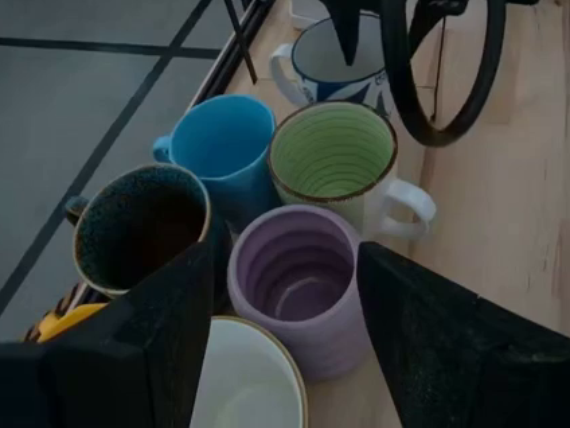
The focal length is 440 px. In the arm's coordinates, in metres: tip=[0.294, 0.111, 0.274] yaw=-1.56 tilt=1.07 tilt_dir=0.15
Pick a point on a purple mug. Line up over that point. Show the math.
Purple mug: pixel (299, 279)
Where the gripper would land: below the picture
Error right in the picture ≈ -0.026 m
Error up in the picture ≈ 0.099 m
Picture right, in the arm's axes = (cos(yaw), sin(yaw)) = (cos(-1.56), sin(-1.56)) = (0.011, -1.000)
Picture up, in the arm's axes = (-sin(yaw), cos(yaw)) = (1.000, 0.011)
Move = error right · picture right + error up · picture up = -0.026 · (0.011, -1.000) + 0.099 · (1.000, 0.011) = (0.099, 0.027) m
Goal = tip + move = (0.294, 0.111) + (0.099, 0.027) = (0.393, 0.138) m
Length of the move = √(0.099² + 0.027²) = 0.103 m
Lined up already (within 0.02 m)? 0.103 ≥ 0.02, so no
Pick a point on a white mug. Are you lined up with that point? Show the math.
White mug: pixel (249, 374)
Where the gripper would land: below the picture
Error right in the picture ≈ -0.046 m
Error up in the picture ≈ 0.015 m
Picture right, in the arm's axes = (cos(yaw), sin(yaw)) = (cos(-1.56), sin(-1.56)) = (0.011, -1.000)
Picture up, in the arm's axes = (-sin(yaw), cos(yaw)) = (1.000, 0.011)
Move = error right · picture right + error up · picture up = -0.046 · (0.011, -1.000) + 0.015 · (1.000, 0.011) = (0.014, 0.046) m
Goal = tip + move = (0.294, 0.111) + (0.014, 0.046) = (0.308, 0.157) m
Length of the move = √(0.014² + 0.046²) = 0.048 m
Lined up (within 0.02 m)? 0.048 ≥ 0.02, so no
